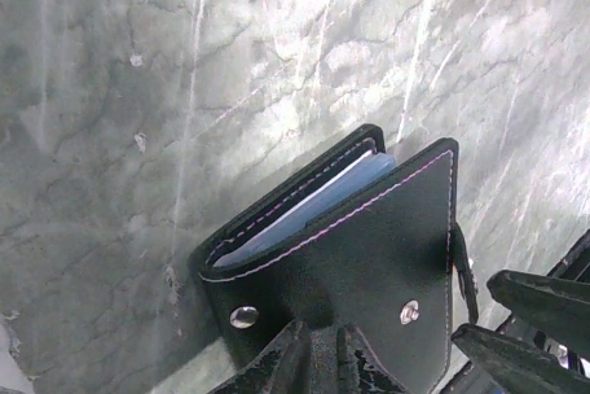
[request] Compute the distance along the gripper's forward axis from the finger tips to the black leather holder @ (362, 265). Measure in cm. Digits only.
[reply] 1.6
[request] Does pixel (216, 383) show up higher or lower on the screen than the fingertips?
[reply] lower
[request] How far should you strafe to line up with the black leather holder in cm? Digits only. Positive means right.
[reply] +1.1
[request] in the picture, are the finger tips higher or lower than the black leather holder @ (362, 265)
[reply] lower
